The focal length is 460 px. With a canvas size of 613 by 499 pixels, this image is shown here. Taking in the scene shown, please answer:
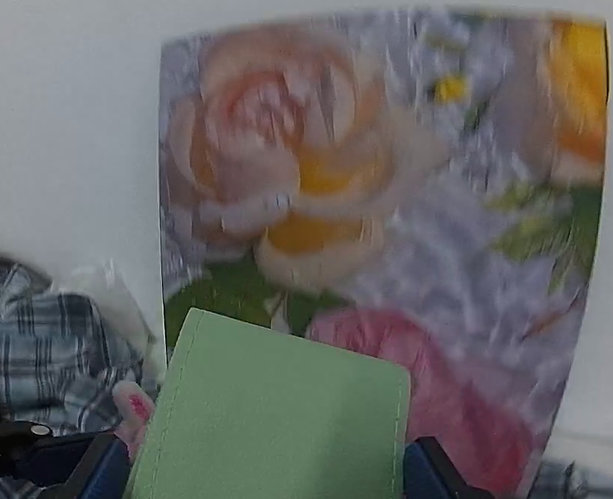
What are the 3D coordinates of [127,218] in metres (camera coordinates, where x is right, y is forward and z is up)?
(-0.168, 0.414, 0.033)

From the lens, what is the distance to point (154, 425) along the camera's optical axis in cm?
10.8

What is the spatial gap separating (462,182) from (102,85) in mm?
311

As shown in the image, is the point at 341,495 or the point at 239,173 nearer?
the point at 341,495

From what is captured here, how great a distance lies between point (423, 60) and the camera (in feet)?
0.78

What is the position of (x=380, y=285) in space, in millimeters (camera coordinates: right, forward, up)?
(44, 269, -21)

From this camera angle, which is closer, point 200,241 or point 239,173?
point 239,173

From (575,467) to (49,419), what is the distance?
1.395 feet

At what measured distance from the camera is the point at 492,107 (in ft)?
0.73

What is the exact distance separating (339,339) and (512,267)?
4.58 inches

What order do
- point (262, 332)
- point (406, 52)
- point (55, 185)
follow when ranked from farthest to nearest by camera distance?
point (55, 185), point (406, 52), point (262, 332)

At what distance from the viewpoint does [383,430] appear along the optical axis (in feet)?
0.40

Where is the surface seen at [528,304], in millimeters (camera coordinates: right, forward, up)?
(121, 230, -26)

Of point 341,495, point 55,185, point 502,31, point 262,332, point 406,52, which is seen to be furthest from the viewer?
point 55,185

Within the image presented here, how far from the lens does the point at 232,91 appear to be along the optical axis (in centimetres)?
29.5

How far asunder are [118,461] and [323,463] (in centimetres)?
5.3

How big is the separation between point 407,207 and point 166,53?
21.2 centimetres

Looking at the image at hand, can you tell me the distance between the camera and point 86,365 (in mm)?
365

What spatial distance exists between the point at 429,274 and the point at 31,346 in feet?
1.11

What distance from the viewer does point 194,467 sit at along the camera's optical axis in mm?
103

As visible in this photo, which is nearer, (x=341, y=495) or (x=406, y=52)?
(x=341, y=495)

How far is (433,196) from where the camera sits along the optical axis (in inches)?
9.73

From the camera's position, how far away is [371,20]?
246mm
